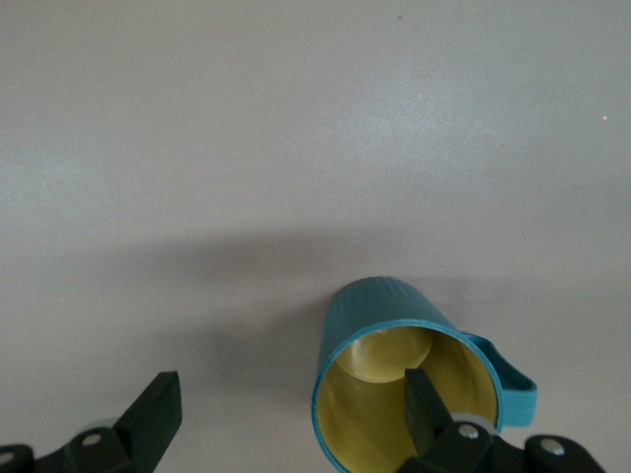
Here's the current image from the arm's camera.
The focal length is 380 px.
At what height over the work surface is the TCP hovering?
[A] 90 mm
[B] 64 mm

A

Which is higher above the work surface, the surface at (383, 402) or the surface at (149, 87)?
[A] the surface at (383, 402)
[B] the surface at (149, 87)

A

